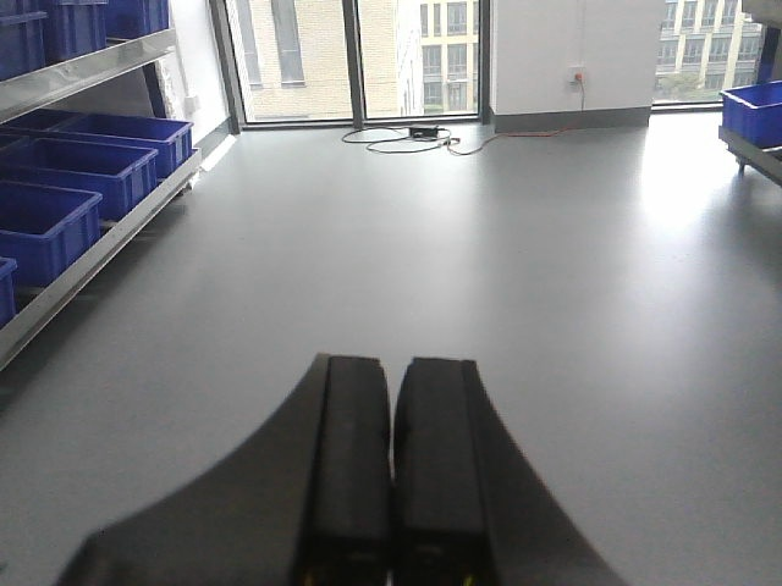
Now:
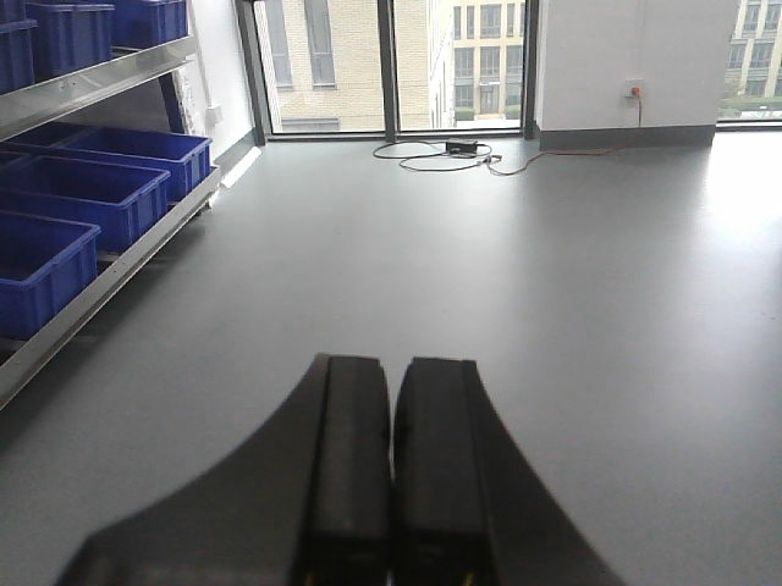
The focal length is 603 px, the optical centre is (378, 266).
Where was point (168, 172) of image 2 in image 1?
[156, 151]
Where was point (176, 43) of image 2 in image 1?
[159, 35]
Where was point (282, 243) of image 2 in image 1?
[261, 216]
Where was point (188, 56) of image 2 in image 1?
[169, 48]
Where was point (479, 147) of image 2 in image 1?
[440, 131]
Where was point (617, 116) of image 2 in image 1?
[563, 100]
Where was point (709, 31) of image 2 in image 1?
[641, 22]
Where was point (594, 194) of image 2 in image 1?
[540, 169]
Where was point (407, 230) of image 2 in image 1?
[374, 202]
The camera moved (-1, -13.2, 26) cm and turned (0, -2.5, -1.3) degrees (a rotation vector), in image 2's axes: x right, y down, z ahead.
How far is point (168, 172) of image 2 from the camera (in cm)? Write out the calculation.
Same point in image 1: (156, 151)
Lens distortion: small
Corrected for the turn = (156, 151) rotated by (0, 2.5, 1.3) degrees = (188, 148)
Shift in y = 148 - 172 = -24 px
Pixels from centre = 148 - 266 = -118 px
Depth = (focal length · move down - pixels from centre · move ahead) / shift = (603 · (-13.2) - (-118) · 26) / (-24) = (-7959.6 - (-3068)) / (-24) = -4891.6 / (-24) = 203.8 cm
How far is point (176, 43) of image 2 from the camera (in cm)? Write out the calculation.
Same point in image 1: (159, 35)
Lens distortion: small
Corrected for the turn = (159, 35) rotated by (0, 2.5, 1.3) degrees = (194, 34)
Shift in x = 194 - 176 = 18 px
Pixels from centre = 194 - 378 = -184 px
Depth = (focal length · move right - pixels from centre · move ahead) / shift = (603 · (-1) - (-184) · 26) / 18 = (-603 - (-4784)) / 18 = 4181 / 18 = 232.3 cm
